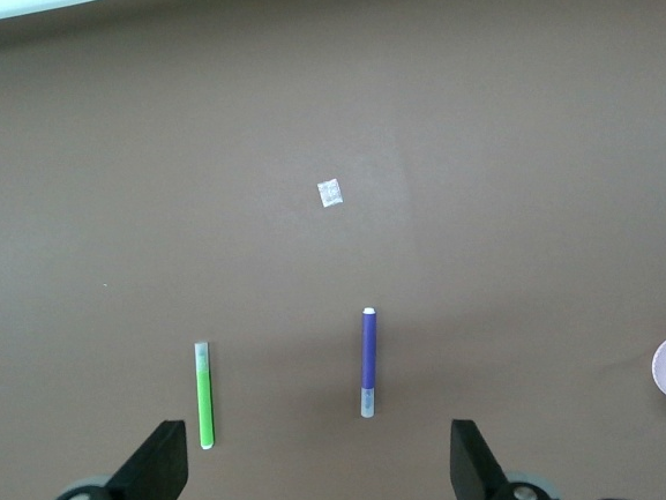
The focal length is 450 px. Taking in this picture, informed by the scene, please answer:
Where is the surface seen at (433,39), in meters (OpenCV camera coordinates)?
(0.119, -0.248, 0.529)

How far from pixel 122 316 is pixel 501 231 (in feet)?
1.57

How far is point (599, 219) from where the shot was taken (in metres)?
0.52

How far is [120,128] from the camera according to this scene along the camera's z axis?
562 millimetres

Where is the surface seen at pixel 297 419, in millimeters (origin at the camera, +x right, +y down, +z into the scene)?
(-44, 211, 551)

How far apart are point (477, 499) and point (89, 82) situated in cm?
62.5

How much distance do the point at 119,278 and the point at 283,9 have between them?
0.39 meters

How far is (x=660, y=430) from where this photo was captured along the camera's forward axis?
51.5 cm

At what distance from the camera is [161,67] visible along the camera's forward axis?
55.6 cm

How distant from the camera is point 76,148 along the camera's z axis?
56.7 cm

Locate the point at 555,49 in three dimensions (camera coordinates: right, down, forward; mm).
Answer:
(261, -236, 518)

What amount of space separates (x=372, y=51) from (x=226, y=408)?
47.0cm

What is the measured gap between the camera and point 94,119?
564mm

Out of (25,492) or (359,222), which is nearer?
(359,222)

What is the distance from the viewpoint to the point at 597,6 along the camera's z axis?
51.4 cm

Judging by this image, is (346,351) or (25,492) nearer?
(346,351)

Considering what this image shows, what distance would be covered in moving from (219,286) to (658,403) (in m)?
0.55

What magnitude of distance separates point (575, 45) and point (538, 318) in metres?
0.32

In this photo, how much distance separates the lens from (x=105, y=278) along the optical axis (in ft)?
1.86

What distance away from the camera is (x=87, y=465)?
1.881ft
